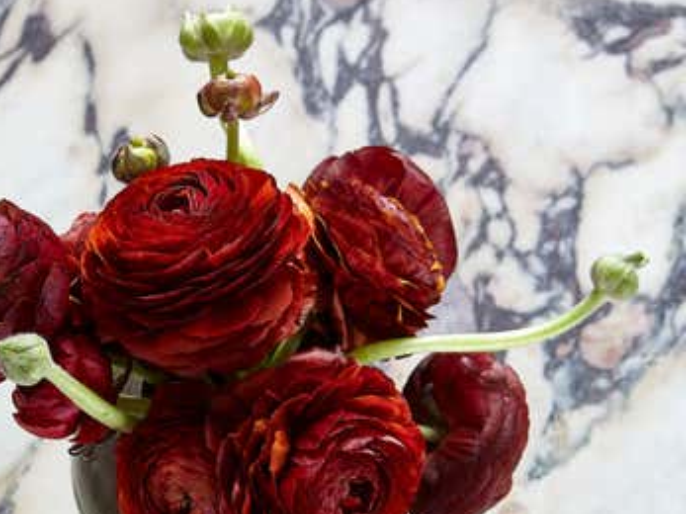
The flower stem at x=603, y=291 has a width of 6 mm.
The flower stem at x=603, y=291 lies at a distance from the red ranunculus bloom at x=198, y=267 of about 144 mm.
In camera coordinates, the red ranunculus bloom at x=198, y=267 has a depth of 723 mm.
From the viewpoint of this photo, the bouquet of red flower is 746 mm away.
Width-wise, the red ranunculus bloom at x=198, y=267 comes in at 72 mm.
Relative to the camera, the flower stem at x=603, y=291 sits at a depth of 771 mm.
